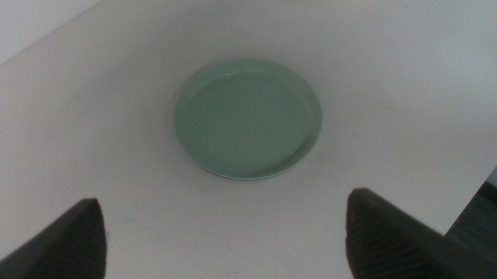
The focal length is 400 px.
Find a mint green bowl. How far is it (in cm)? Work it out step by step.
Position in the image: (247, 113)
Edge pixels: (174, 119), (321, 119)
Span in the image = 321 - 174 = 147 px
True span ≈ 19.1 cm
Depth = focal length × true span / span in the image = 400 × 19.1 / 147 = 52.0 cm
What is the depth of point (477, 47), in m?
0.559
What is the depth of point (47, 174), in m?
0.509
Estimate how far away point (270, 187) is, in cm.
47.1
